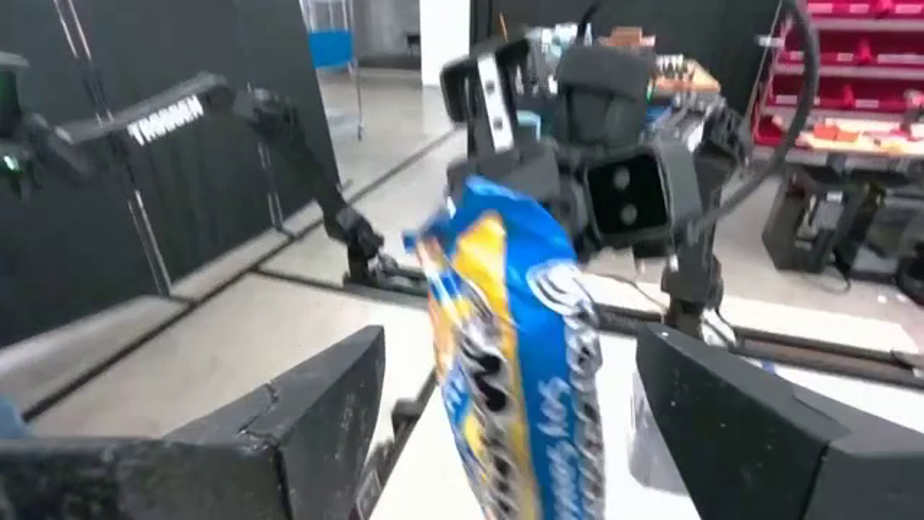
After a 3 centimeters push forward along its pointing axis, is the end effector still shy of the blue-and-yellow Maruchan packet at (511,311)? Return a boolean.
false
